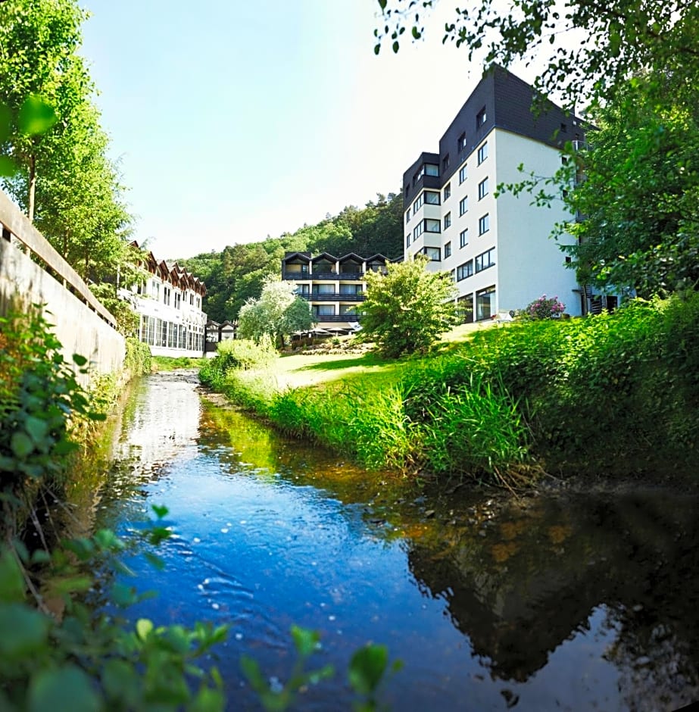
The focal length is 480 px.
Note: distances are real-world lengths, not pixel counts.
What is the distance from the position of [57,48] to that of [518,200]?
22.1 meters

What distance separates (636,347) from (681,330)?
0.49 meters

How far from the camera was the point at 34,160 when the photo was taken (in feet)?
43.5

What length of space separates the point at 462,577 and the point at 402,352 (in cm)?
1372

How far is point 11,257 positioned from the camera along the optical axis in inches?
161

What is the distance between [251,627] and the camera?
108 inches

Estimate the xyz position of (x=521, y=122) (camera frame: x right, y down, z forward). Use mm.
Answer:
(9852, -13390, 27734)

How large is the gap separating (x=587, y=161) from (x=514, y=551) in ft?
11.6

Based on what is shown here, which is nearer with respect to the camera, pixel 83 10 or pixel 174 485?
pixel 174 485

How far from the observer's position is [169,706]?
2.66 feet

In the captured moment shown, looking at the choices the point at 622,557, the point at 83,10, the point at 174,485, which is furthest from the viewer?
the point at 83,10

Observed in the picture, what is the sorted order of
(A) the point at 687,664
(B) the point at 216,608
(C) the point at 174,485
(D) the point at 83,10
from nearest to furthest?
(A) the point at 687,664 < (B) the point at 216,608 < (C) the point at 174,485 < (D) the point at 83,10

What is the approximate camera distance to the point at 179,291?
41.5m

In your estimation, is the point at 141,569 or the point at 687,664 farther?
the point at 141,569

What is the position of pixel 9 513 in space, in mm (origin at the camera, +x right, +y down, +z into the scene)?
(-1540, 712, 2191)

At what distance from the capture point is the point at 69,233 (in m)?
17.7

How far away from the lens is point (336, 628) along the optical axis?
278cm

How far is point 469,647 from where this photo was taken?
265 centimetres

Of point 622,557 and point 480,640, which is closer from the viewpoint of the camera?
point 480,640

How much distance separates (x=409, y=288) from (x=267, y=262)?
53497 millimetres

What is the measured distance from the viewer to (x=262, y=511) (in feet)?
15.7

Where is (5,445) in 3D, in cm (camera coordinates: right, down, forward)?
(-172, 44, 242)

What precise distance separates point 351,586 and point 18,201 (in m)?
21.1
